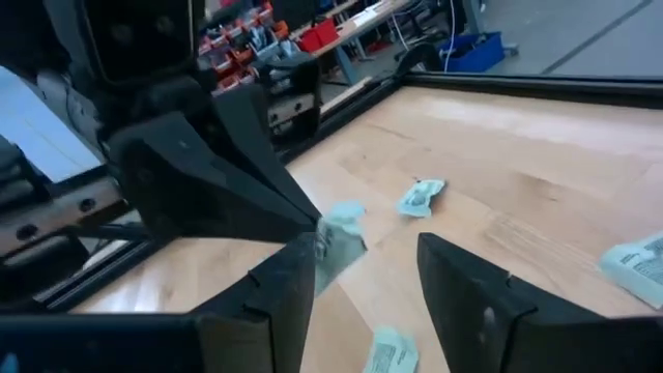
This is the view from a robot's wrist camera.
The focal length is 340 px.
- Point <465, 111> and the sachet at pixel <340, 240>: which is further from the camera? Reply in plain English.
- Point <465, 111> is further.
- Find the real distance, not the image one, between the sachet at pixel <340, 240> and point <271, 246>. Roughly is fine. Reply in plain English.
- Looks like 0.29 m.
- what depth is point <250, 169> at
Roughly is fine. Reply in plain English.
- Somewhere near 0.14 m.
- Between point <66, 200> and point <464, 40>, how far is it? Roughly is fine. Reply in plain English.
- Straight line: 2.92 m.
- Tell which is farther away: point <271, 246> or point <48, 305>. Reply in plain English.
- Point <48, 305> sits farther back.
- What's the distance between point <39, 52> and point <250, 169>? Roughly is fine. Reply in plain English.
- My estimate is 0.13 m.
